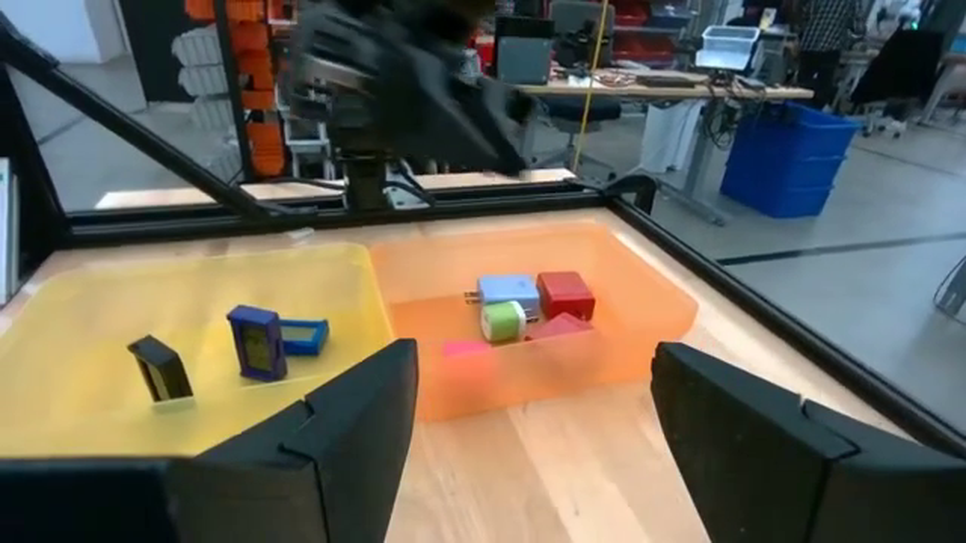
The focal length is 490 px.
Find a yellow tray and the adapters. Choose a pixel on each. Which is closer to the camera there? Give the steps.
Yellow tray: pixel (91, 302), depth ≈ 41.2 cm
Adapters: pixel (532, 302), depth ≈ 47.9 cm
Depths: 41.2 < 47.9
Closer: yellow tray
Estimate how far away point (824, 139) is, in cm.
273.4
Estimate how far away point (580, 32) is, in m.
2.631
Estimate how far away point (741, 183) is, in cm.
313.0
